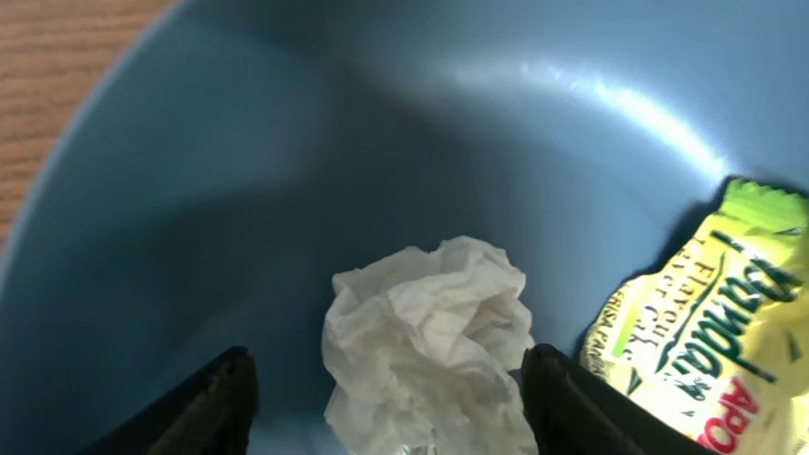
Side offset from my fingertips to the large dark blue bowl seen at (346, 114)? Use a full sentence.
The side offset from the fingertips to the large dark blue bowl works out to 0.010 m to the left.
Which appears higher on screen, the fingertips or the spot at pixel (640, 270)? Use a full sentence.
The spot at pixel (640, 270) is higher in the picture.
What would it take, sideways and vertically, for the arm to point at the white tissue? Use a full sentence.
In the plane normal to the approach direction, the tool must move to align with the white tissue by 0.010 m to the right and 0.004 m up.
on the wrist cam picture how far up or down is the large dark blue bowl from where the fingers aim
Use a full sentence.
From the hand camera's perspective, the large dark blue bowl is offset from the gripper centerline by 0.045 m up.
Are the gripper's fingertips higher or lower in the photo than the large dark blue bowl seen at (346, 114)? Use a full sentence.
In the photo, the gripper's fingertips appear lower than the large dark blue bowl seen at (346, 114).
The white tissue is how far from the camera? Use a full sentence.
The camera is separated from the white tissue by 0.097 m.
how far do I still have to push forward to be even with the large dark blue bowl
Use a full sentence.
Moving straight along its axis, the tool tip reaches the level of the large dark blue bowl after 0.044 m.
